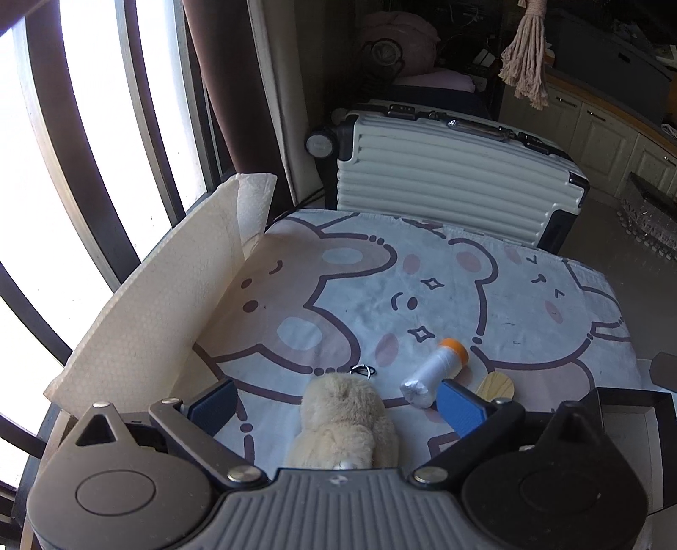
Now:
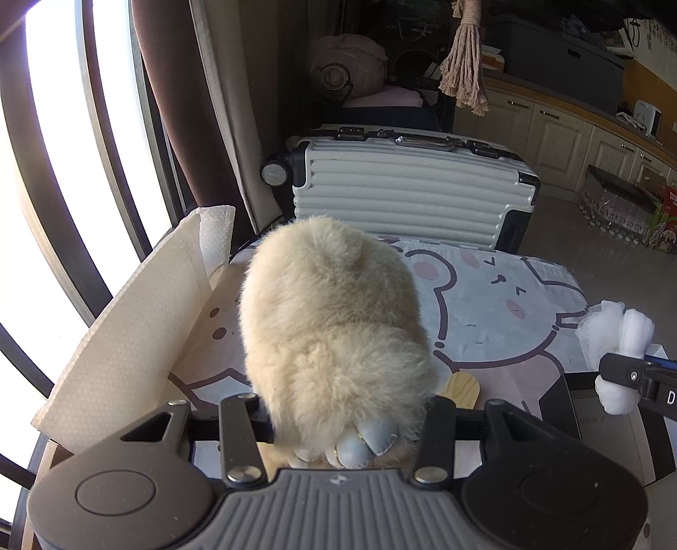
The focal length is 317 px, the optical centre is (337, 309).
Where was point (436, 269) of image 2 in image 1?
[478, 261]
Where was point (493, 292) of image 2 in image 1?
[533, 292]
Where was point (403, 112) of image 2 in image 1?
[454, 96]
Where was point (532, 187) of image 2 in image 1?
[581, 189]
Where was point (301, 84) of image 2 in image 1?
[350, 57]
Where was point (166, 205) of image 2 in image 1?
[203, 169]
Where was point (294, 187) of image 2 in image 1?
[339, 161]
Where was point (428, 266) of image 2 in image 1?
[471, 257]
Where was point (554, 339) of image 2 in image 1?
[587, 347]
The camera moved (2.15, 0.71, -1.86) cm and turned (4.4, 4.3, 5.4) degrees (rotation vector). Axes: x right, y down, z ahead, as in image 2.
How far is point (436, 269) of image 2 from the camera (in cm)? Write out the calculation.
Same point in image 1: (478, 261)
Lens distortion: too large to triangulate
Depth ≈ 55.5 cm
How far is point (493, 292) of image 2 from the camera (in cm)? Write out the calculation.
Same point in image 1: (533, 292)
Lens distortion: too large to triangulate
Depth ≈ 51.6 cm
